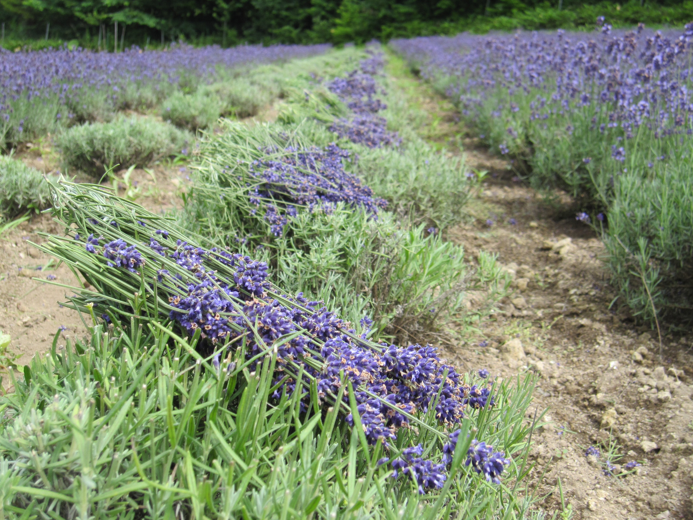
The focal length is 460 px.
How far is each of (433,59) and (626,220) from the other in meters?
8.49

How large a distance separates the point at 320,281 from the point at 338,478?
1.08 m

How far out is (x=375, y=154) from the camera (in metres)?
3.15

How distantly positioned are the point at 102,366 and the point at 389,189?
1981 millimetres

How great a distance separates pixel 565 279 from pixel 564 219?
981mm

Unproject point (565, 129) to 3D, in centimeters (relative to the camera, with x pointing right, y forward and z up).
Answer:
(176, 366, 105)

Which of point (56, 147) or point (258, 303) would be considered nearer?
point (258, 303)

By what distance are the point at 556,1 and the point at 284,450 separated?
20453 millimetres

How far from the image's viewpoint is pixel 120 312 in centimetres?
118

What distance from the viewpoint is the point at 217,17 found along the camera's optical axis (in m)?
23.7

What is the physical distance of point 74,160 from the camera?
3.01m

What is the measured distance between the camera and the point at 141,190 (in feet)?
9.84

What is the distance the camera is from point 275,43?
67.8 feet

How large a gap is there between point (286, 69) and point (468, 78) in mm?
3030

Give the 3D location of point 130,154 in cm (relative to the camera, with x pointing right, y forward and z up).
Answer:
(-150, 318, 73)

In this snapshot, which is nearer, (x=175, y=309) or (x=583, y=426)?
(x=175, y=309)

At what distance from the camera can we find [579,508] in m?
1.40

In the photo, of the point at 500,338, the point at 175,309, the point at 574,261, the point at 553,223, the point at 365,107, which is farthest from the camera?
the point at 365,107

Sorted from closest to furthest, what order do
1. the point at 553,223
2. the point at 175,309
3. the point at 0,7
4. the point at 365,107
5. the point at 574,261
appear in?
the point at 175,309 < the point at 574,261 < the point at 553,223 < the point at 365,107 < the point at 0,7

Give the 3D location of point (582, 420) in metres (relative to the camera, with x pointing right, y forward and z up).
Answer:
(0.93, 1.79, -0.63)

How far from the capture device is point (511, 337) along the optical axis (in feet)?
7.36

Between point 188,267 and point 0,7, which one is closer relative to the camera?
point 188,267

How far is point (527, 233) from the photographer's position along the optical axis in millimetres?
3375
